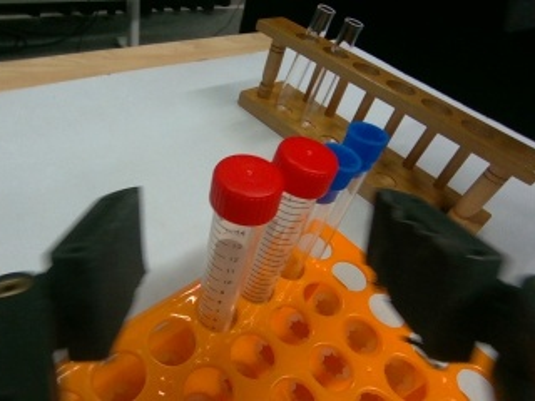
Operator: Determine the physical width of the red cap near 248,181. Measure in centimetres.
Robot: 1.9 centimetres.
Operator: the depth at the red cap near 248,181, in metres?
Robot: 0.100 metres.
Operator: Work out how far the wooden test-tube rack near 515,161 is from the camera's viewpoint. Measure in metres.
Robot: 0.218 metres.
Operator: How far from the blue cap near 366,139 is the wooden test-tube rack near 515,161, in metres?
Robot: 0.143 metres.
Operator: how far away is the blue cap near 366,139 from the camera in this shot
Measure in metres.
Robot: 0.143 metres.
